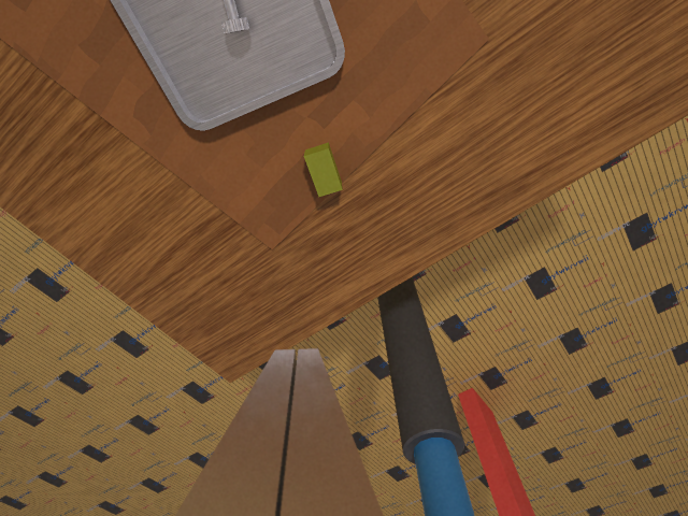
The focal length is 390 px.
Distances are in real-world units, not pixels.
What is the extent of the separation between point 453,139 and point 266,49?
17.7 centimetres

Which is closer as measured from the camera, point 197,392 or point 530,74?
point 530,74

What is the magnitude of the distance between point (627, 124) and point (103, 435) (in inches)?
91.19

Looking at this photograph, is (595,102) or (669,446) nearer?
(595,102)

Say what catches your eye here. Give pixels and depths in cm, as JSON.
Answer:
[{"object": "block", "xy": [323, 169], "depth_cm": 34.3}, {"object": "tray", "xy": [235, 62], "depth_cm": 31.4}]

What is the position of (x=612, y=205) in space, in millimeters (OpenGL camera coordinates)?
(913, 177, -1323)

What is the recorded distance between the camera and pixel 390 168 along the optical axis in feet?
1.21

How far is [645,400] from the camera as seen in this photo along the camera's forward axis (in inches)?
72.89

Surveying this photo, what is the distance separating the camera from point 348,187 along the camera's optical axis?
0.38m

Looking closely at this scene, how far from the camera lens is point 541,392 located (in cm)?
180.6

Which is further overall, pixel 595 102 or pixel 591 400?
pixel 591 400

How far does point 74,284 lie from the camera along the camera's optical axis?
4.703 ft

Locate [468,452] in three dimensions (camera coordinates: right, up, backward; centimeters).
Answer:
(64.9, -101.3, -203.0)

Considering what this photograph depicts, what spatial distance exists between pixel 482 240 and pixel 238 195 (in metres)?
1.17

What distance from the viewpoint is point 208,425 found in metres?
1.87

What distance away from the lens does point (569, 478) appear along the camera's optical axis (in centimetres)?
218.5

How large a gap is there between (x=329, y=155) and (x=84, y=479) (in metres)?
2.56

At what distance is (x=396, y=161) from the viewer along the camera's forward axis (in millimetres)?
364
